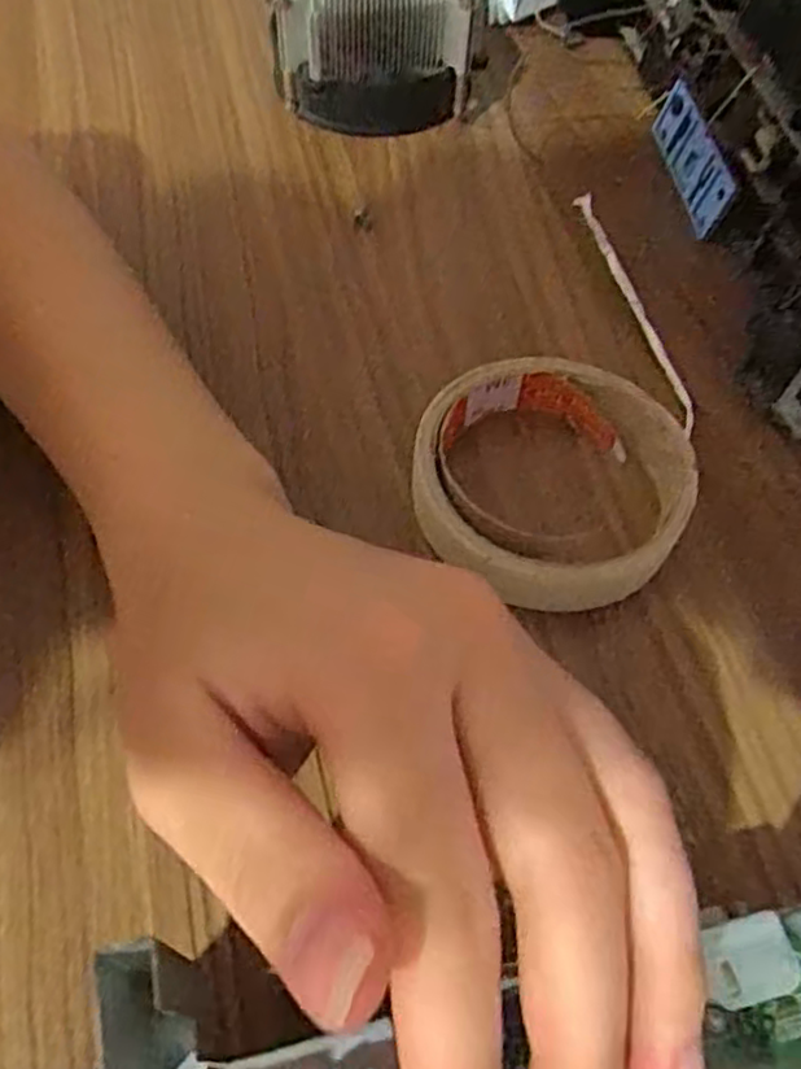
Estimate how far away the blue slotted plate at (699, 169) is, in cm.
35.5
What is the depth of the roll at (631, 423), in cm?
27.2
